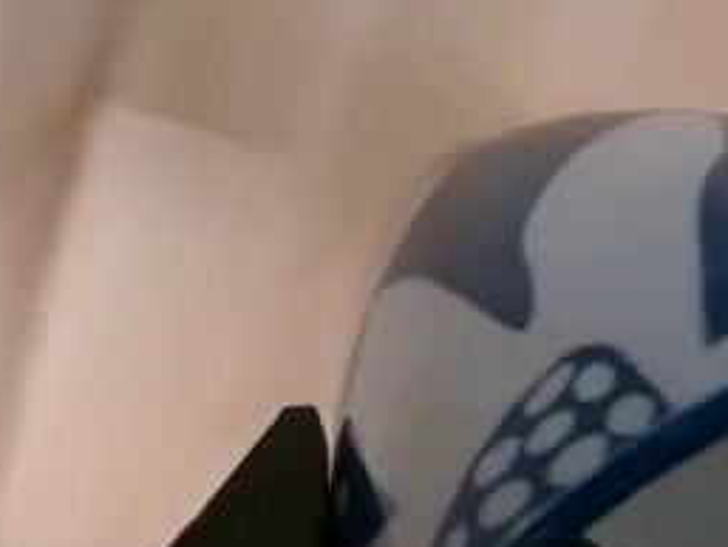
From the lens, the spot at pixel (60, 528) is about 20.7 cm away.
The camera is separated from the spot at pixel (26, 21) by 17.0 cm.
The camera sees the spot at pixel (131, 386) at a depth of 19.9 cm.
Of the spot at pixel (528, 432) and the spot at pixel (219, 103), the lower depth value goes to the spot at pixel (528, 432).
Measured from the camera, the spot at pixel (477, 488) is 7.1 cm away.
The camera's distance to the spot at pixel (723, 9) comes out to 19.8 cm.
